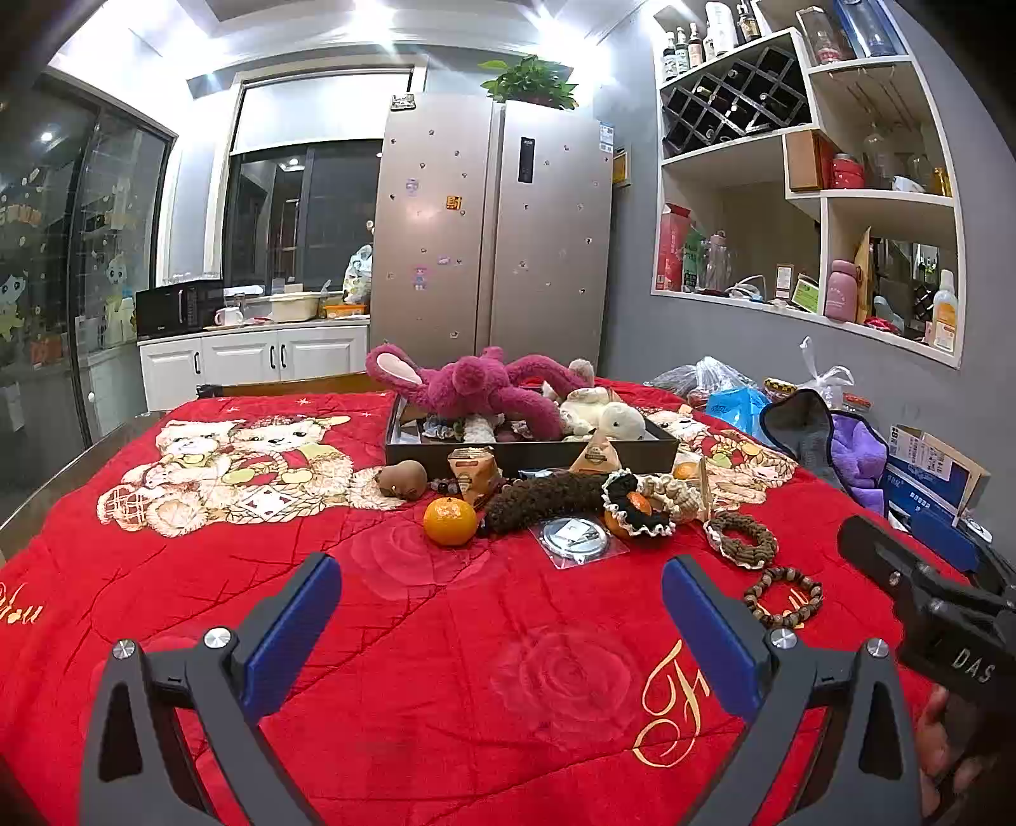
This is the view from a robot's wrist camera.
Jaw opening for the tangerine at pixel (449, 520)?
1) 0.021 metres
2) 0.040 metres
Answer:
2)
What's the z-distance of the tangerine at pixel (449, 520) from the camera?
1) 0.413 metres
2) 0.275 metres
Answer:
2)
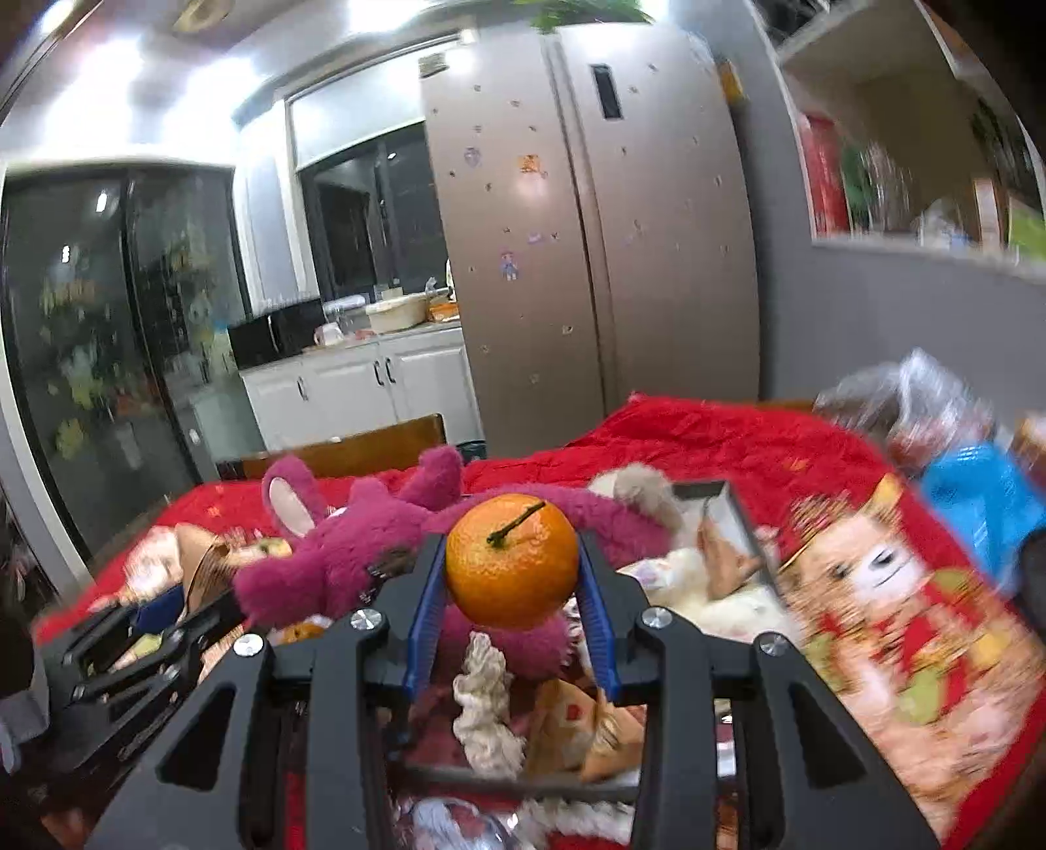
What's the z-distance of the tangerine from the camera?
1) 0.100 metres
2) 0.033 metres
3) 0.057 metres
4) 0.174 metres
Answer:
1)
